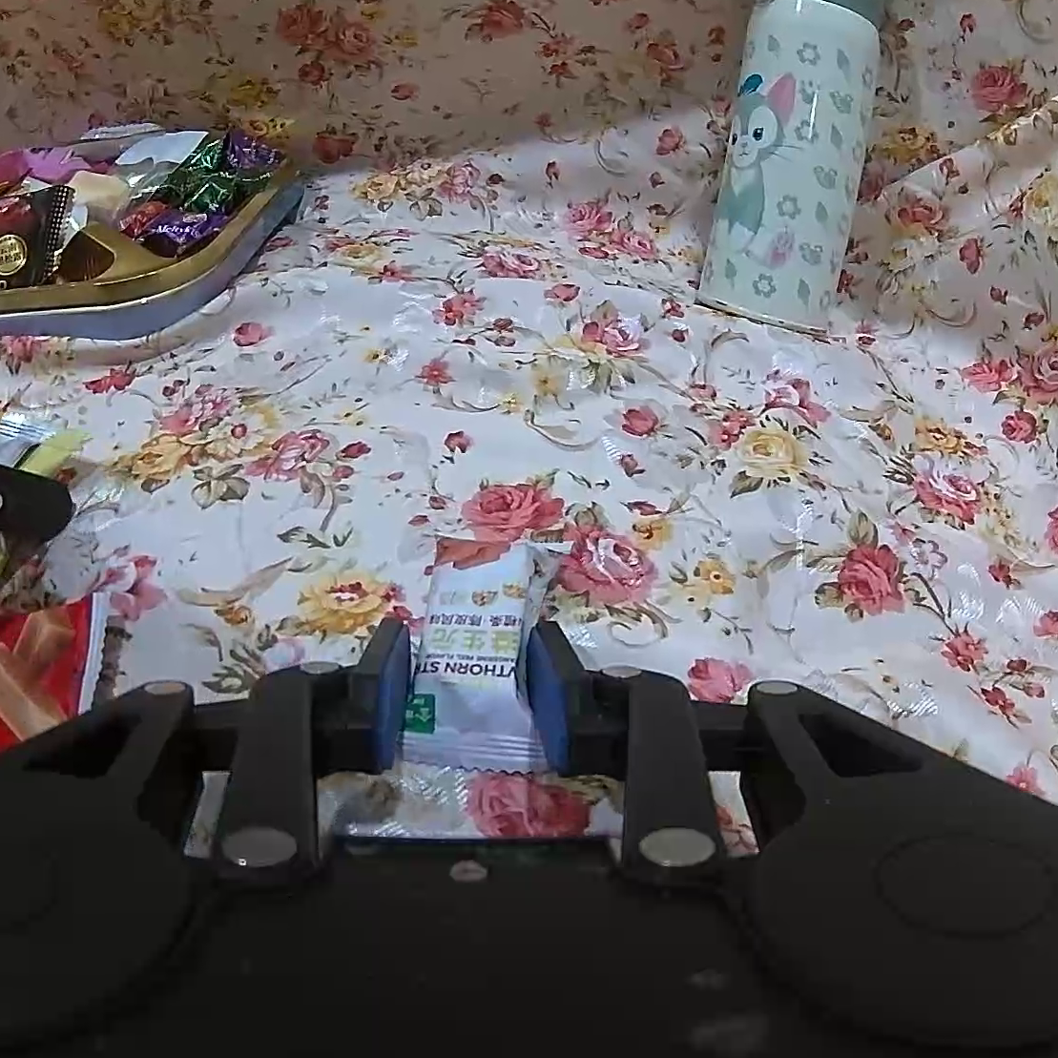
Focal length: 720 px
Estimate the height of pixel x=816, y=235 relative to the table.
~1.6in
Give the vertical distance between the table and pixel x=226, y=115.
~2.0in
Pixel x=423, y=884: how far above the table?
~3.4in
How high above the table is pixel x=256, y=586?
~0.0in
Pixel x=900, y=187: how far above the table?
~2.3in
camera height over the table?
~5.8in
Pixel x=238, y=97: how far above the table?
~2.5in
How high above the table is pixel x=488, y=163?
~0.8in
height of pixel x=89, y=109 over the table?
~2.7in
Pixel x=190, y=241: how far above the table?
~1.4in
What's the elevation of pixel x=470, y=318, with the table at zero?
~0.0in
